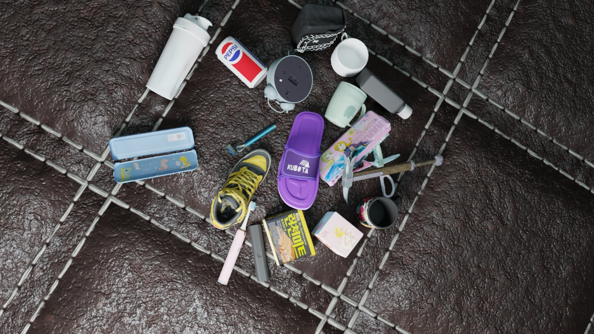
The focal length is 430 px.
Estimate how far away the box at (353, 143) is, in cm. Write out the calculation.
Edge pixels: (321, 178), (384, 117)
Real size parallel to the image plane ~ 23.7 cm
Size in the image = sqrt((384 - 321)**2 + (178 - 117)**2) = 88 px
Distance = focal length * real size / size in the image = 430 * 23.7 / 88 = 115.8 cm
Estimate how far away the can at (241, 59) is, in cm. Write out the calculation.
Edge pixels: (220, 42), (261, 81)
Real size parallel to the image plane ~ 14.7 cm
Size in the image = sqrt((261 - 220)**2 + (81 - 42)**2) = 57 px
Distance = focal length * real size / size in the image = 430 * 14.7 / 57 = 110.9 cm
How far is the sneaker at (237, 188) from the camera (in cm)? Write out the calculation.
Edge pixels: (260, 148), (218, 229)
Real size parallel to the image plane ~ 22.6 cm
Size in the image = sqrt((260 - 218)**2 + (229 - 148)**2) = 91 px
Distance = focal length * real size / size in the image = 430 * 22.6 / 91 = 106.8 cm
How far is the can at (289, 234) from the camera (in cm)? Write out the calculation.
Edge pixels: (281, 212), (296, 259)
Real size parallel to the image plane ~ 12.6 cm
Size in the image = sqrt((296 - 281)**2 + (259 - 212)**2) = 49 px
Distance = focal length * real size / size in the image = 430 * 12.6 / 49 = 110.6 cm
